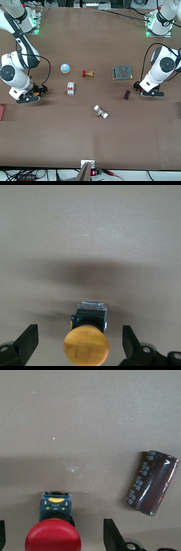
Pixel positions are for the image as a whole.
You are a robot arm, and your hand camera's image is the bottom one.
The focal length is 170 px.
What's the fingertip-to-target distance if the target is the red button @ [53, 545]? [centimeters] 4.9
